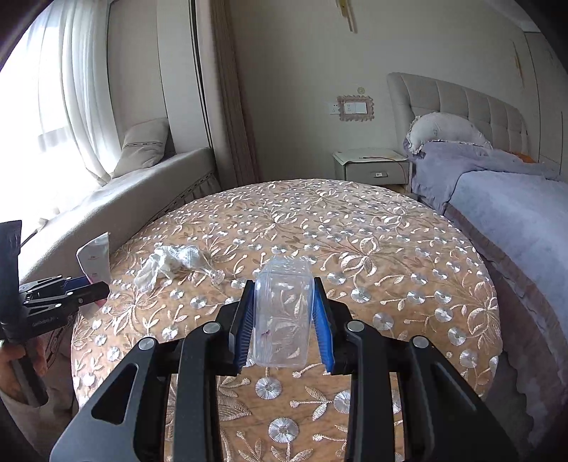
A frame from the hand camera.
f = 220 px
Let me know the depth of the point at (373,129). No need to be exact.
Approximately 140 cm.
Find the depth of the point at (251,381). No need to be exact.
Approximately 17 cm.
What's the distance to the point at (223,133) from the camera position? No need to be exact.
Approximately 102 cm.
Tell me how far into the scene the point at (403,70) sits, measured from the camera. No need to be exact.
Approximately 112 cm.
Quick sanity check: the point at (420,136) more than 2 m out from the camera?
No.
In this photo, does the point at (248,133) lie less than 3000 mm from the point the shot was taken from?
Yes.
